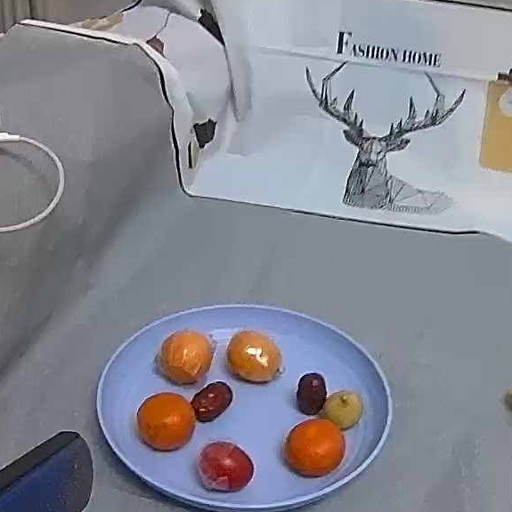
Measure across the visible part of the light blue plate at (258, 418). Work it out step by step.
Real size ≈ 19.9 cm
Opposite edges: (97, 409), (391, 409)
Size in pixels = 391 - 97 = 294 px
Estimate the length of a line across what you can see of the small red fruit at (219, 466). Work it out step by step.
Real size ≈ 3.4 cm
Opposite edges: (197, 466), (253, 466)
Size in pixels = 253 - 197 = 56 px
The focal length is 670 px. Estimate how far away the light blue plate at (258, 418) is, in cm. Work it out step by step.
Distance = focal length · real size / size in pixels = 670 · 19.9 / 294 = 45.4 cm
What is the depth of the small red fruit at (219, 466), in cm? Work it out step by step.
Distance = focal length · real size / size in pixels = 670 · 3.4 / 56 = 40.7 cm
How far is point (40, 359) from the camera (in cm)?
48.7
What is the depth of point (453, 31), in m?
0.747
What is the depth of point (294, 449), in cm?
41.2
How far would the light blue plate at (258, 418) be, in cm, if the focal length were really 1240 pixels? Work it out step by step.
Distance = focal length · real size / size in pixels = 1240 · 19.9 / 294 = 83.9 cm
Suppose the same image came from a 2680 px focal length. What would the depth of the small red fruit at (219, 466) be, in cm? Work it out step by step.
Distance = focal length · real size / size in pixels = 2680 · 3.4 / 56 = 162.7 cm
